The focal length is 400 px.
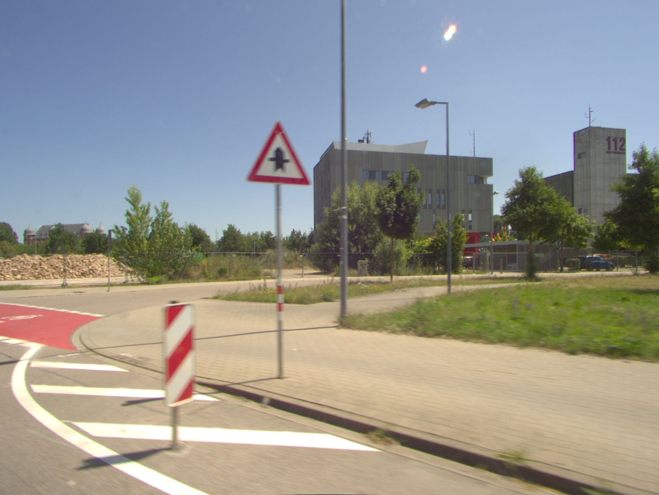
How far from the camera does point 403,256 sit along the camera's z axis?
3704 centimetres

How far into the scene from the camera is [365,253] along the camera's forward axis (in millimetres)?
38315

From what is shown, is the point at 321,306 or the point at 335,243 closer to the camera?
the point at 321,306

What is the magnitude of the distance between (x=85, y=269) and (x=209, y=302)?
104 feet

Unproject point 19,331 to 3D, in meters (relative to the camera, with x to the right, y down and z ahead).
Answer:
(-6.85, 1.78, 8.85)

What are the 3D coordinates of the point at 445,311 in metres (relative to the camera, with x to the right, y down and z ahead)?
(2.79, 1.48, 9.72)

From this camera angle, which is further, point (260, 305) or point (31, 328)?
point (260, 305)

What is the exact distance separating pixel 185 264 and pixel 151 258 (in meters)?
2.39

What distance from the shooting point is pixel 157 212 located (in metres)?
28.7

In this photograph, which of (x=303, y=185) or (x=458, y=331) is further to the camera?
(x=458, y=331)

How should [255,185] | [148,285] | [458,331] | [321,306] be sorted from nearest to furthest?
[255,185] < [458,331] < [321,306] < [148,285]

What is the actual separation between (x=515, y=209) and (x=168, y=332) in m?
24.1

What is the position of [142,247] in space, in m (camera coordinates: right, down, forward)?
(-12.89, -0.01, 27.75)

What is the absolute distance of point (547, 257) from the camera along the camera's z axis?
46.3m

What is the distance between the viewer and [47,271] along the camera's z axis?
1487 inches

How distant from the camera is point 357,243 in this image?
124 feet

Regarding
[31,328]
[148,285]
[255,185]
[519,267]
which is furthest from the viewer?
[519,267]

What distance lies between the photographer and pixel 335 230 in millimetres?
38533

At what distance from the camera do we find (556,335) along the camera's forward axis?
21.9ft

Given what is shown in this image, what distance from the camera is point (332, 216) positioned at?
1588 inches

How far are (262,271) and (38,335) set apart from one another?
24.0 meters

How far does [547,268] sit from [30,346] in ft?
162

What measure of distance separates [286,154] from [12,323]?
9.56 m
